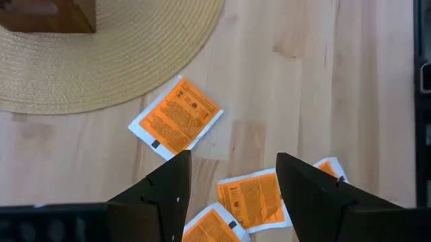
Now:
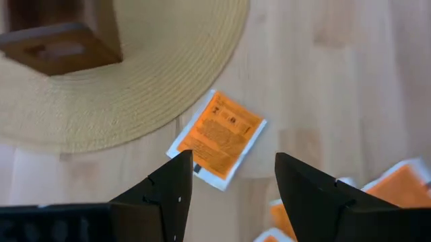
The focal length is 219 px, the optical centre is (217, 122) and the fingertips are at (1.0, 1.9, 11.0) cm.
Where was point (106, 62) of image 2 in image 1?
[79, 30]
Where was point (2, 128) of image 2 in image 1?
out of view
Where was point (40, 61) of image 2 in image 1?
[7, 14]
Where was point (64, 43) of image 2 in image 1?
[36, 0]
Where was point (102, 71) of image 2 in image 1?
[73, 38]
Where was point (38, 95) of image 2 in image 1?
out of view
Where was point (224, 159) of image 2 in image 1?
[181, 139]
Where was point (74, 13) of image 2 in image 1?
out of view
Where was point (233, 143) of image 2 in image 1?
[192, 126]
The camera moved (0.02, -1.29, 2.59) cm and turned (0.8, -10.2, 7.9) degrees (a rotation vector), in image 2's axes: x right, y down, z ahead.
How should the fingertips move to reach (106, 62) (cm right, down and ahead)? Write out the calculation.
Match in image 1: (79, 30)
Lens distortion: small, but the parallax is too slight for a reliable depth
Depth ≈ 22.0 cm
Right of the camera ≈ -11.2 cm
Down from the camera ≈ -6.2 cm
Offset = (right, down, depth) - fingertips = (-11.2, -6.2, 22.0) - (1.0, 1.9, 11.0) = (-12.2, -8.1, 11.0) cm
Between the fingers? no
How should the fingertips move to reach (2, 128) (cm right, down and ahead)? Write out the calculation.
Match in image 1: out of view, so can't triangulate
Depth ≈ 21.6 cm
Right of the camera ≈ -21.5 cm
Down from the camera ≈ 0.5 cm
Offset = (right, down, depth) - fingertips = (-21.5, 0.5, 21.6) - (1.0, 1.9, 11.0) = (-22.5, -1.4, 10.6) cm
Between the fingers? no
